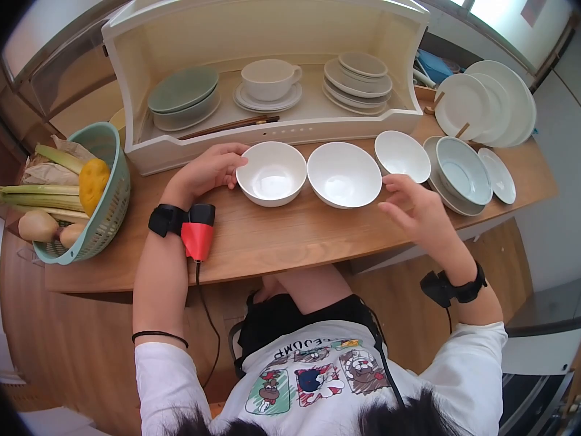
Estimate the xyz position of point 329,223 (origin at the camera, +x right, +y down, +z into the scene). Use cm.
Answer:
(6.0, 0.8, 34.2)

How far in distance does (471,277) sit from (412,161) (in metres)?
0.23

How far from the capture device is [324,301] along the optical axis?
1.648 feet

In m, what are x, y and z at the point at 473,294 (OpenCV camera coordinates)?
(0.249, 0.106, 0.217)

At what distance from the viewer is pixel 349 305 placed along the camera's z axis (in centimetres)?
89.3

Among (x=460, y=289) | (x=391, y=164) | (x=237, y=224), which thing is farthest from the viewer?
(x=391, y=164)

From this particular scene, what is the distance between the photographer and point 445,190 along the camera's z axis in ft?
1.20

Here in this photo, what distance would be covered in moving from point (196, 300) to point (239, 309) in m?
0.25

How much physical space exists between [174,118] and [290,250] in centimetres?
36.4

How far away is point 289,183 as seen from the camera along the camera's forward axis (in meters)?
0.35

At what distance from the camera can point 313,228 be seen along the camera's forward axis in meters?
0.34

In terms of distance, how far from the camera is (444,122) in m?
0.45

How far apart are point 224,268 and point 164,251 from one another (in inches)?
3.64

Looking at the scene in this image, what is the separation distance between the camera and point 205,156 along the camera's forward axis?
0.30 m

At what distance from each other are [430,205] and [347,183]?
0.481ft

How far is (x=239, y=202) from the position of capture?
34.8cm

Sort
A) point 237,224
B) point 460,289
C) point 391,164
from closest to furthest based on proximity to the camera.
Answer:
1. point 460,289
2. point 237,224
3. point 391,164

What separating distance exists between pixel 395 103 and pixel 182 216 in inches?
19.43

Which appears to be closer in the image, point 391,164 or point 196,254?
point 196,254

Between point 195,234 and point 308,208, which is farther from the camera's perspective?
point 308,208

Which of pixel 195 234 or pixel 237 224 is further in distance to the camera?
pixel 237 224

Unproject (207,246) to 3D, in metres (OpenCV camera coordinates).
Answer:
(-0.117, 0.040, 0.297)

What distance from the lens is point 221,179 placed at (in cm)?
34.4
